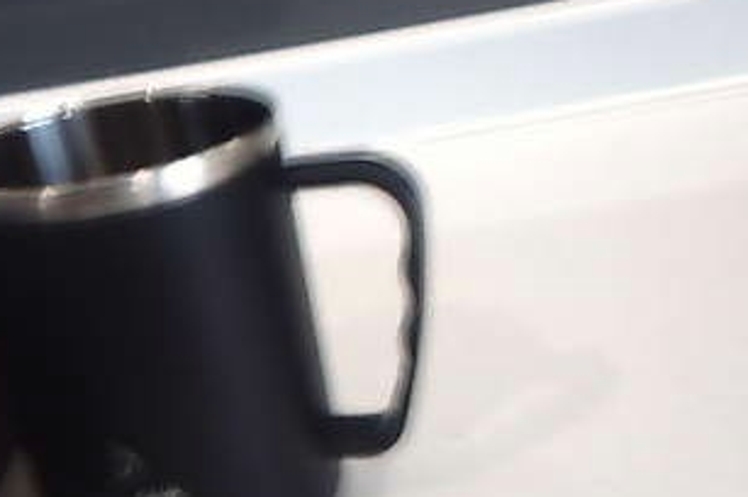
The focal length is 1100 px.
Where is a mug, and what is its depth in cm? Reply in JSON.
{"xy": [120, 230], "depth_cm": 23.9}
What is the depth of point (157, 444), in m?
0.264
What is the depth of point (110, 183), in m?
0.235
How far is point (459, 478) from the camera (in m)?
0.313
